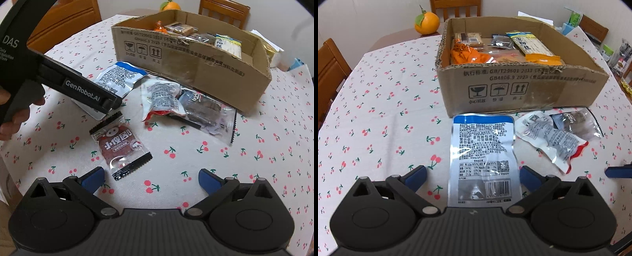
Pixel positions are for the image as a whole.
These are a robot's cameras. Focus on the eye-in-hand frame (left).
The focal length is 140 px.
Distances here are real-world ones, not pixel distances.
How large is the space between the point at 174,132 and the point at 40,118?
209 mm

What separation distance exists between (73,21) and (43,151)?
0.53 meters

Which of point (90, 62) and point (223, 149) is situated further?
point (90, 62)

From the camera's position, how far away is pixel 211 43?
264 mm

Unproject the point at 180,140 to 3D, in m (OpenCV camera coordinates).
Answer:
(0.034, 0.007, 0.171)

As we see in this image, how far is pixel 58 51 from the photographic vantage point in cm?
30.0

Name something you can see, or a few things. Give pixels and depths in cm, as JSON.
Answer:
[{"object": "small packet", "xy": [122, 147], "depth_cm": 15.9}]

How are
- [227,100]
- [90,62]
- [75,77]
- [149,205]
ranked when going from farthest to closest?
[90,62]
[227,100]
[149,205]
[75,77]

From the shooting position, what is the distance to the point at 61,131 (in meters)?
0.17

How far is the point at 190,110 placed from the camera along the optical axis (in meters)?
0.17

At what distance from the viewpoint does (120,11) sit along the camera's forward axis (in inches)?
48.85

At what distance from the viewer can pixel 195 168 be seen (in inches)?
6.06

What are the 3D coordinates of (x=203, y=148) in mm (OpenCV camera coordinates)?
(61, 16, 166)

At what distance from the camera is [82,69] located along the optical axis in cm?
24.3

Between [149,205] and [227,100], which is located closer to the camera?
[149,205]

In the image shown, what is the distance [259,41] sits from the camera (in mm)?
235

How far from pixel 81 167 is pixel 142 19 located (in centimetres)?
28.8

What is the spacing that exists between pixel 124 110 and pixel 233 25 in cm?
118.5
